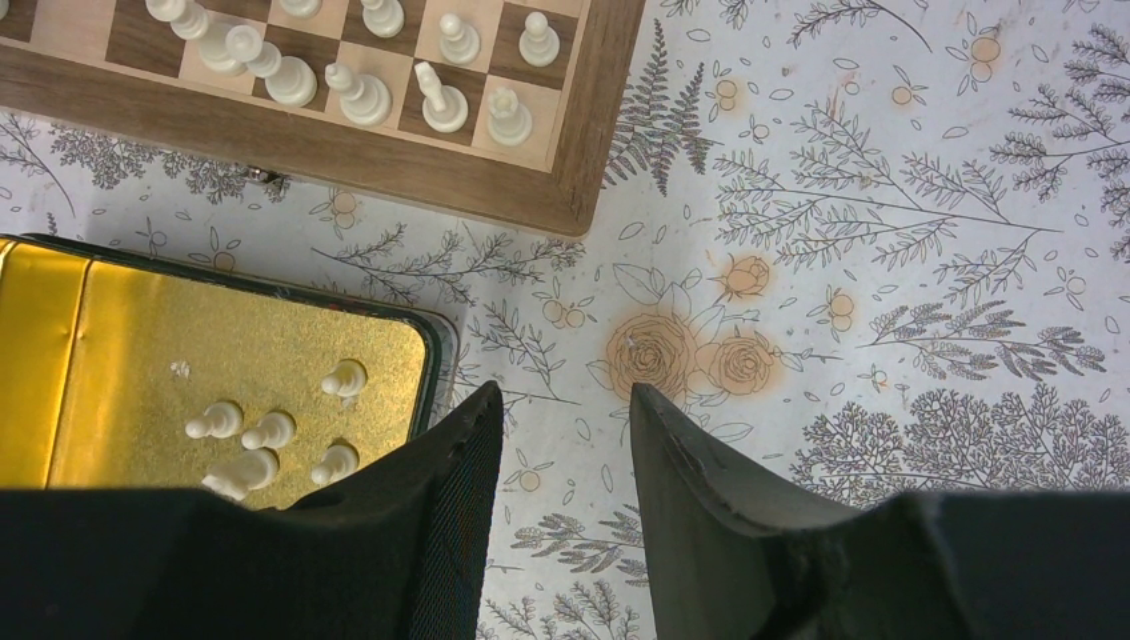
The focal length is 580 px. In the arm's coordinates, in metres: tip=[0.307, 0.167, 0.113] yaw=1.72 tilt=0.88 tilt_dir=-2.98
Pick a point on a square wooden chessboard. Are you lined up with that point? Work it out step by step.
Square wooden chessboard: at (100, 70)
Going straight down, the gripper lands at: (573, 368)
Offset right in the image ≈ -0.193 m
Offset up in the image ≈ 0.124 m
Image right, in the arm's axes = (cos(yaw), sin(yaw)) = (cos(1.72), sin(1.72)) = (-0.149, 0.989)
Image up, in the arm's axes = (-sin(yaw), cos(yaw)) = (-0.989, -0.149)
Move = offset right · image right + offset up · image up = -0.193 · (-0.149, 0.989) + 0.124 · (-0.989, -0.149) = (-0.094, -0.209) m
New position = tip + move = (0.307, 0.167) + (-0.094, -0.209) = (0.213, -0.042) m
Distance to move = √((-0.094)² + (-0.209)²) = 0.229 m
Lined up (within 0.02 m)? 0.229 ≥ 0.02, so no
